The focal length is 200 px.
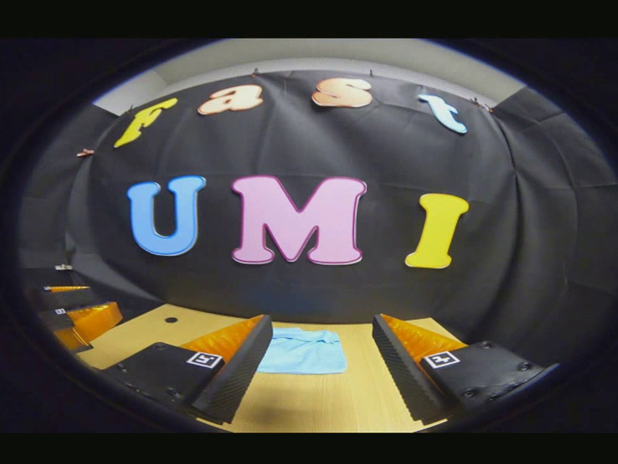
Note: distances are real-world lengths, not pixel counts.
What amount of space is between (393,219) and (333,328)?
0.47 meters

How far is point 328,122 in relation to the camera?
459mm

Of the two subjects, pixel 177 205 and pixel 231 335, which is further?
pixel 177 205

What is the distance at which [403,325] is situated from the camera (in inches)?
4.31

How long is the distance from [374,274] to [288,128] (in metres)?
0.54

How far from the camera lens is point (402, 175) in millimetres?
481

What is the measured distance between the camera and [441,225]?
504 millimetres

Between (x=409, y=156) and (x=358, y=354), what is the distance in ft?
2.29

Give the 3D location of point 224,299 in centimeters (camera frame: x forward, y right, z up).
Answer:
(59.5, -30.2, -25.8)

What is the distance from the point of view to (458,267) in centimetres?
53.9

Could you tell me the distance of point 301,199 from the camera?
0.50 meters

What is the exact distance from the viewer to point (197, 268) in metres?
0.56

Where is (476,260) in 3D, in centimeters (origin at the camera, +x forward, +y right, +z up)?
(52.3, 64.6, -10.5)

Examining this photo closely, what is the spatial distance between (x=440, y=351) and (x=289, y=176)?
0.50 m

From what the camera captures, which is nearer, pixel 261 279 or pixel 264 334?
pixel 264 334

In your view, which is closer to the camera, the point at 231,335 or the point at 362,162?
the point at 231,335

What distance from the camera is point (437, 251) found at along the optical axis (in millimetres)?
526

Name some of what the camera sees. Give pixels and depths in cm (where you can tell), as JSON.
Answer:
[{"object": "shirt", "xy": [303, 351], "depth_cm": 49.4}, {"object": "table", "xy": [321, 403]}]
